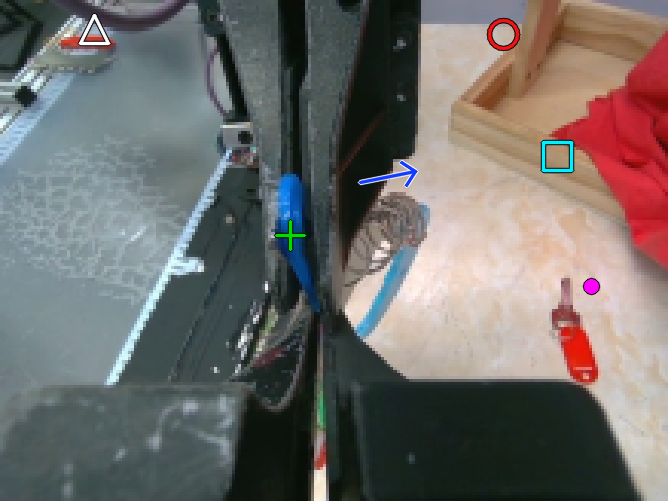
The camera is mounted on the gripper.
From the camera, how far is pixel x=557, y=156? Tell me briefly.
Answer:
About 39.1 centimeters from the camera.
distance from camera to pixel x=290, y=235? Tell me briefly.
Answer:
Roughly 9.9 centimeters from the viewpoint.
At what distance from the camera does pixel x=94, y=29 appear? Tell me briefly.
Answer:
Maybe 73.4 centimeters.
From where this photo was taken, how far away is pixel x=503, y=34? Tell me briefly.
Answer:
Roughly 56.1 centimeters from the viewpoint.
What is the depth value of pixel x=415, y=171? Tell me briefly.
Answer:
Its depth is about 46.8 centimeters.
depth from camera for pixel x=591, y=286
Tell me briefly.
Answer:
Roughly 37.0 centimeters.
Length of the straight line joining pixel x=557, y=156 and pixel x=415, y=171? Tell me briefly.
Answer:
Somewhere around 14.4 centimeters.
